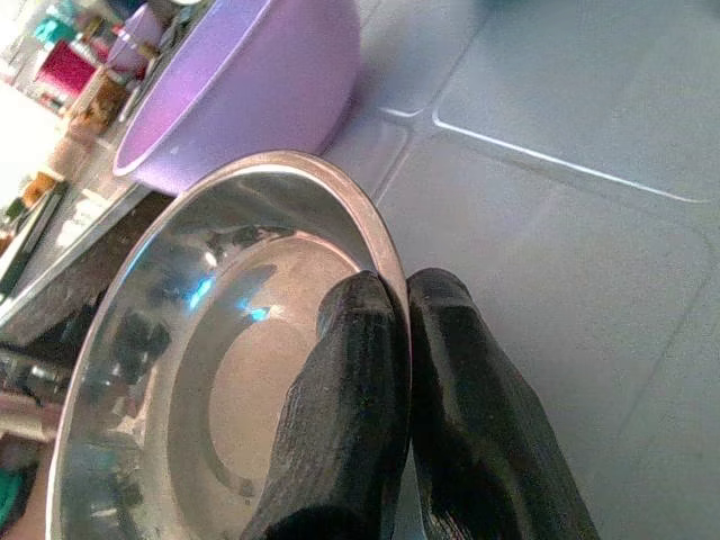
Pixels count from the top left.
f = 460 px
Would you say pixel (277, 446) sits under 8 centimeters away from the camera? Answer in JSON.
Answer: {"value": true}
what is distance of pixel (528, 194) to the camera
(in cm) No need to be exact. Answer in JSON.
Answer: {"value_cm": 13}
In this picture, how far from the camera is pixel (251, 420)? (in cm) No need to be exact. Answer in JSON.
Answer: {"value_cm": 15}
